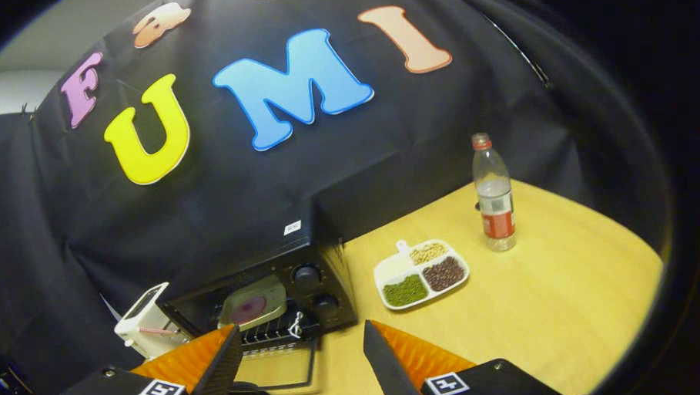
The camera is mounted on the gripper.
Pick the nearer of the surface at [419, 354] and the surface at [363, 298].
The surface at [419, 354].
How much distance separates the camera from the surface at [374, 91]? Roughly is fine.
23 inches.
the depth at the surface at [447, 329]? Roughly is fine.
11 inches.
